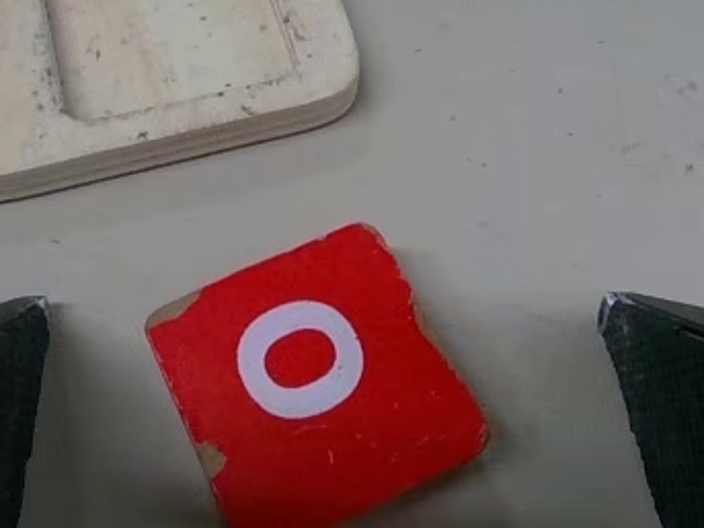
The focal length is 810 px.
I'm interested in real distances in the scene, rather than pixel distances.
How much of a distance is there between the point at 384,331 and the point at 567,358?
0.078 ft

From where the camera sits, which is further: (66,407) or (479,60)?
(479,60)

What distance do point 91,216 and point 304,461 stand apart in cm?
4.2

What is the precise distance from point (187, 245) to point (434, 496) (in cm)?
4.3

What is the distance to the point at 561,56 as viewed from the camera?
121 millimetres

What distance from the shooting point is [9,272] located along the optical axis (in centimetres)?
10.0

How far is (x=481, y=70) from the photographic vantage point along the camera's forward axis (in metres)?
0.118

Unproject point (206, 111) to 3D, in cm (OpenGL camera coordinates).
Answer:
(-1.9, 2.0, -10.6)

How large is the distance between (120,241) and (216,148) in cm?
1.8

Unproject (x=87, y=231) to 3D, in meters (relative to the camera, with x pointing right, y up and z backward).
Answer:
(-0.034, 0.004, -0.103)

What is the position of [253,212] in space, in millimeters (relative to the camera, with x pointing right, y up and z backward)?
(-13, 7, -106)

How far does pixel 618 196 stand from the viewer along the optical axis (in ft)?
0.370

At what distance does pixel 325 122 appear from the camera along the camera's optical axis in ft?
0.367

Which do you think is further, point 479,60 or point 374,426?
point 479,60

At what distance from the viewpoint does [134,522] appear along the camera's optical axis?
90 millimetres

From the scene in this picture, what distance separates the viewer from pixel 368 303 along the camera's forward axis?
0.317 feet

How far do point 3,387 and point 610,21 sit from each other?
0.099 m

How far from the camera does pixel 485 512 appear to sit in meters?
0.095

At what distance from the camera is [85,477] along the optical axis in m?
0.092

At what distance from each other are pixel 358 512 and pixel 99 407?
0.033 meters

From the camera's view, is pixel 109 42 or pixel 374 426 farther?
pixel 109 42
